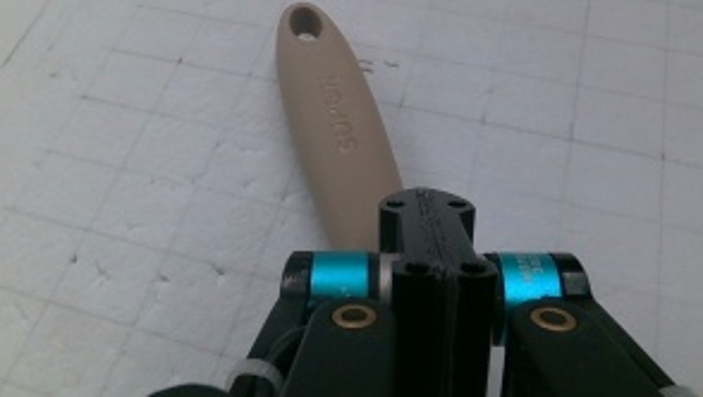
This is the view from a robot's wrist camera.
Comparing point column 675, row 302 with point column 125, row 170, the nearer to the camera is point column 675, row 302.
Comparing point column 25, row 41 and point column 314, row 96, the more distant object is point column 25, row 41.
Of the two, point column 37, row 58 and point column 692, row 137, the one nearest the camera is point column 692, row 137.
Relative to the camera, point column 218, row 202 sits at a depth of 0.139 meters.
